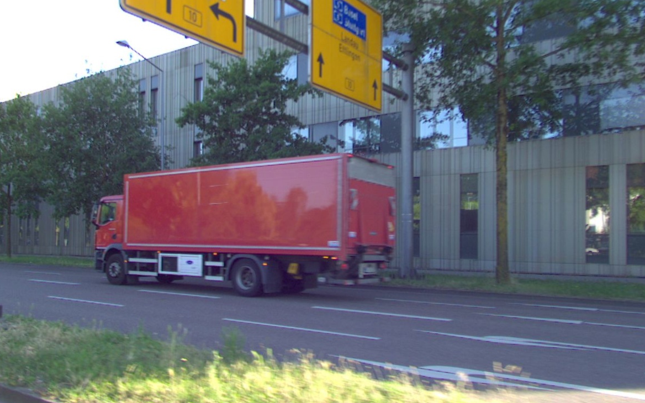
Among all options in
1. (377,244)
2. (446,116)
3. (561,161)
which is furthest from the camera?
(561,161)

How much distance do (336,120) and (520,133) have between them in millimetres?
11602

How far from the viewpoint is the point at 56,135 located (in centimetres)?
2722

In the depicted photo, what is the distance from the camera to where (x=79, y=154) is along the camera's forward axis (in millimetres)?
26019

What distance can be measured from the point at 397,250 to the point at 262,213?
3562 millimetres

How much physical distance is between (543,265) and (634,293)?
7.87 meters

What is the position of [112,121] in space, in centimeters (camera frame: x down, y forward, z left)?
(-427, 2920, 1149)

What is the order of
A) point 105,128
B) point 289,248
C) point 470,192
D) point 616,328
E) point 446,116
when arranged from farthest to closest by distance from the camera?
point 105,128
point 470,192
point 446,116
point 289,248
point 616,328

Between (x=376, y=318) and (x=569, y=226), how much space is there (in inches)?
580

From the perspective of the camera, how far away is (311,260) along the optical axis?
1375 centimetres

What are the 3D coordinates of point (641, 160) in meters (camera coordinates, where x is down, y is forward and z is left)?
(-1.41, 21.95, -11.53)

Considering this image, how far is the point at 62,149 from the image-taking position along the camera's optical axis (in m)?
25.9

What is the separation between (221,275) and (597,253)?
50.6ft

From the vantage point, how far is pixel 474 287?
16.9m

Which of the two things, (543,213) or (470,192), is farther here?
(470,192)

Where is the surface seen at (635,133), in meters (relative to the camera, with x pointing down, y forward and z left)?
(-2.39, 22.08, -11.38)

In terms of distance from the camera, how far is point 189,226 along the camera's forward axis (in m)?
15.0

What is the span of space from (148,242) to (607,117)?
58.6ft

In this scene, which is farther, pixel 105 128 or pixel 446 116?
pixel 105 128

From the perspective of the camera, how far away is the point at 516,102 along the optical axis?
20.1 m

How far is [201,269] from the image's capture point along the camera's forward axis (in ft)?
48.8

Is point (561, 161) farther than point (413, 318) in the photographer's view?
Yes

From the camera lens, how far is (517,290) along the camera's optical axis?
16.2 m
